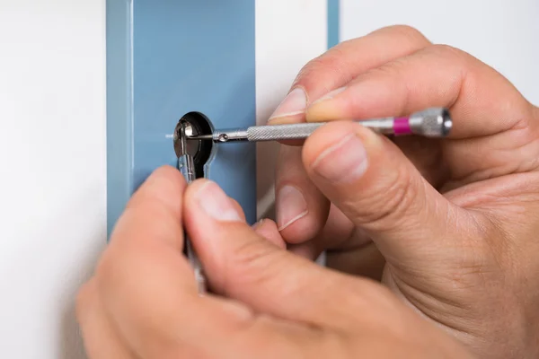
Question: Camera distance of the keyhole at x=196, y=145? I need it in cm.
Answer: About 33.6 cm.

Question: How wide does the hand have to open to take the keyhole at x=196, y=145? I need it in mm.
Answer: It measures about 15 mm.

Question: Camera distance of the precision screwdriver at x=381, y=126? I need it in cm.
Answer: It's roughly 28.6 cm from the lens.

